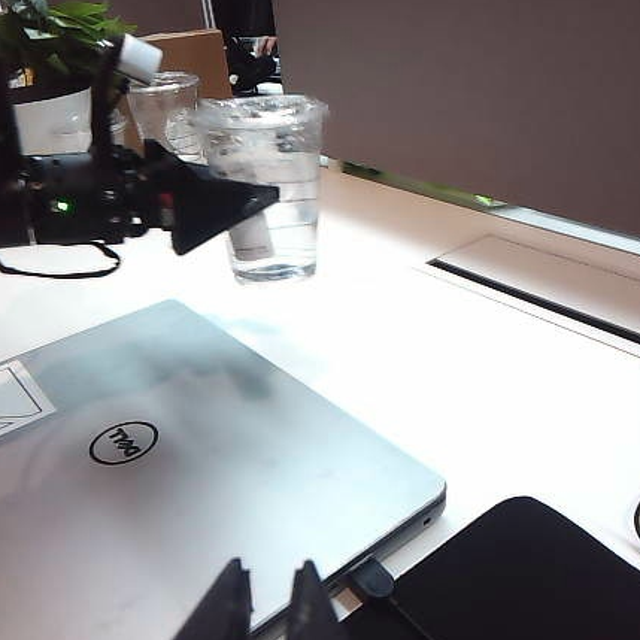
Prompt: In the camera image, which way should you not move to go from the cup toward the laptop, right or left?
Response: right

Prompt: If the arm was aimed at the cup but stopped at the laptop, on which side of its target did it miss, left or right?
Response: left

